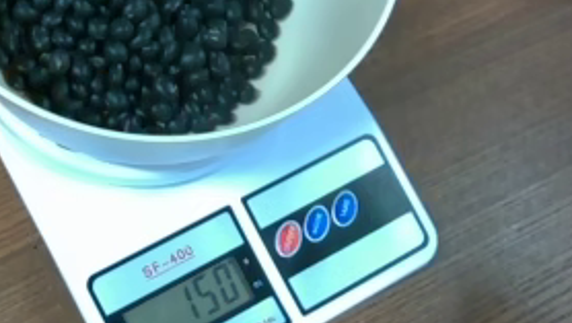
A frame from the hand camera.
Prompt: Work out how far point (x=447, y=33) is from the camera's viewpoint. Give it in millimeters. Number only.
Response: 365

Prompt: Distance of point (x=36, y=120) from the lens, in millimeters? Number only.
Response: 195

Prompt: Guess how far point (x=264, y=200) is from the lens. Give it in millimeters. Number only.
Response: 284

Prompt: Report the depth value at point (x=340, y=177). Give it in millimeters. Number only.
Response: 297

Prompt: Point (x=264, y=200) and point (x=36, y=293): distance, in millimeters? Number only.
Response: 105

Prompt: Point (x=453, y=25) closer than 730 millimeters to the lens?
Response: yes

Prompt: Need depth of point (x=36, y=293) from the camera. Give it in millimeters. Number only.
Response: 267

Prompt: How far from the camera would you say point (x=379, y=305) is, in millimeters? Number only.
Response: 304

